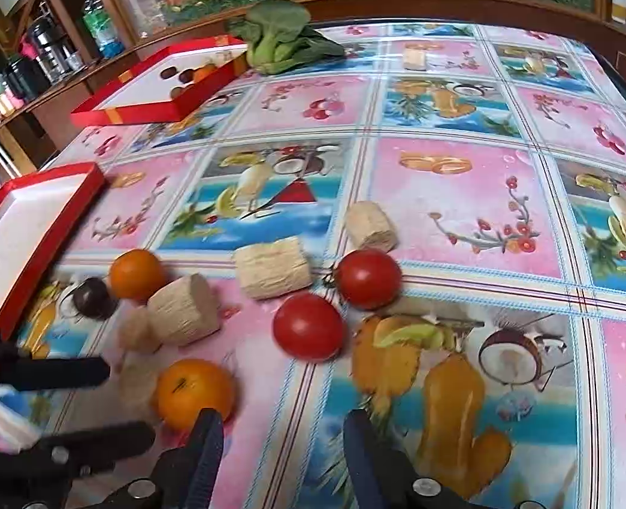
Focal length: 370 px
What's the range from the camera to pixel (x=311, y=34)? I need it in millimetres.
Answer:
Roughly 415 mm from the viewpoint.
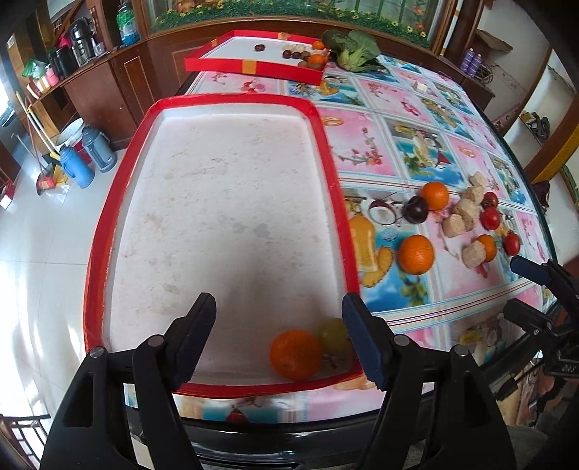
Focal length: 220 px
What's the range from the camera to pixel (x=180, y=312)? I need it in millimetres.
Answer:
Roughly 150 mm from the viewpoint.
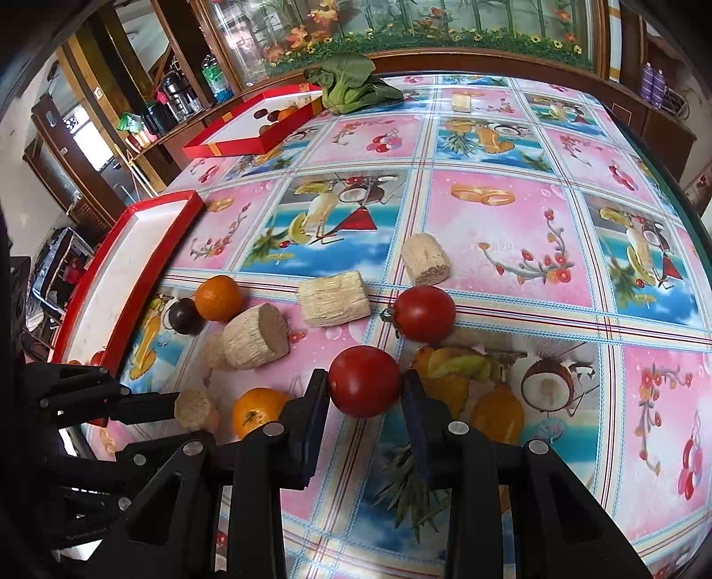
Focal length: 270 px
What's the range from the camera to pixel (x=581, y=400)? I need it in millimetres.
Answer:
Roughly 107 mm from the viewpoint.
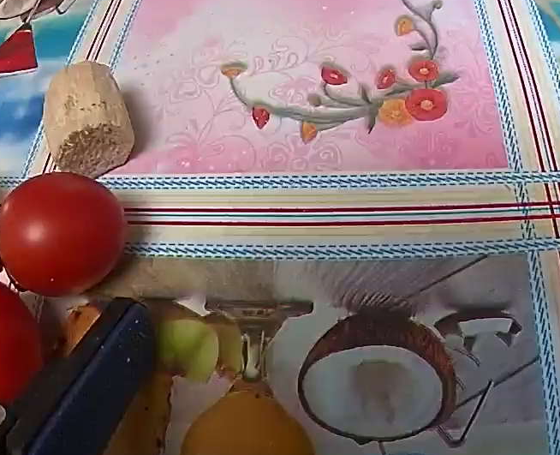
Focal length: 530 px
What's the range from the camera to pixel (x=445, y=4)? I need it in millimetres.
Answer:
Roughly 159 mm from the viewpoint.
